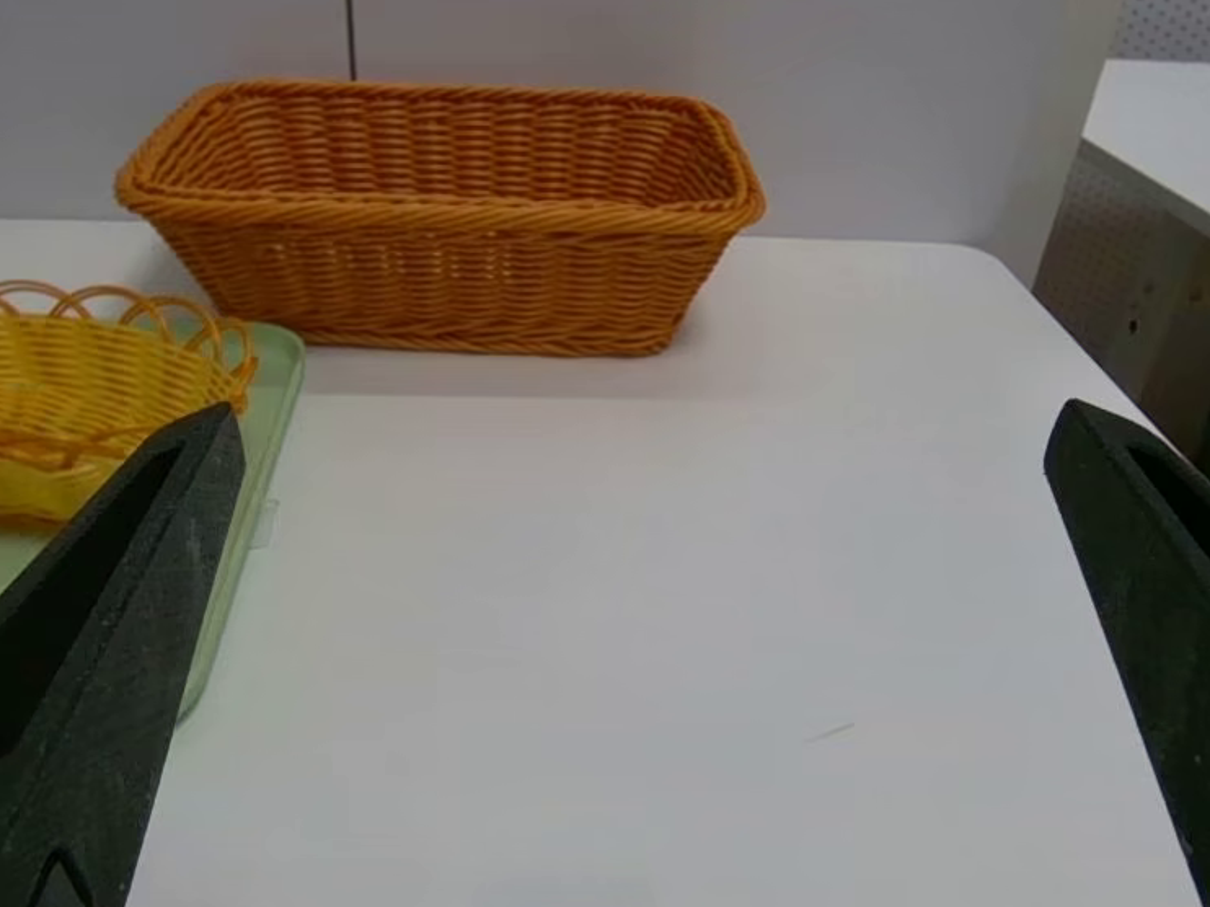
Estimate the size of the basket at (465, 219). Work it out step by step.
True size ≈ 26.2 cm
Edge pixels: (130, 207), (741, 228)
Size in the image = √((741 − 130)² + (228 − 207)²) = 611 px
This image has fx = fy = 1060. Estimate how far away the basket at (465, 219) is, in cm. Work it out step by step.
Distance = focal length × true size ÷ size in the image = 1060 × 26.2 ÷ 611 = 45.5 cm
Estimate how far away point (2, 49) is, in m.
0.601
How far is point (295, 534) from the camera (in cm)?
40.3
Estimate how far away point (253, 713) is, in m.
0.328
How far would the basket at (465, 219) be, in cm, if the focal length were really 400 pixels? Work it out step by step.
Distance = focal length × true size ÷ size in the image = 400 × 26.2 ÷ 611 = 17.2 cm
